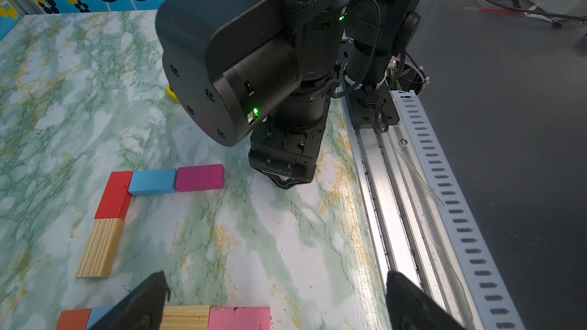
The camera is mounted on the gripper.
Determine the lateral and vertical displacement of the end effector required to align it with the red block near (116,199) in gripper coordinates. 19.6 cm to the left; 9.0 cm down
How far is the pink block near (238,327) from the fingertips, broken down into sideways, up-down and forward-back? 3.1 cm to the left; 15.0 cm down; 6.4 cm forward
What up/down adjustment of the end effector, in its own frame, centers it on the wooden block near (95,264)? 12.7 cm down
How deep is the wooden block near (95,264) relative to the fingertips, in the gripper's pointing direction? 11.2 cm
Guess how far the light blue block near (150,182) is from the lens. 30.1 cm
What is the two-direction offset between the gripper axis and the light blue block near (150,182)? 15.9 cm to the left; 7.8 cm down
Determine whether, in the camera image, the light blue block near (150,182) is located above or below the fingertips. above
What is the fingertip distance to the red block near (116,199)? 27.6 cm
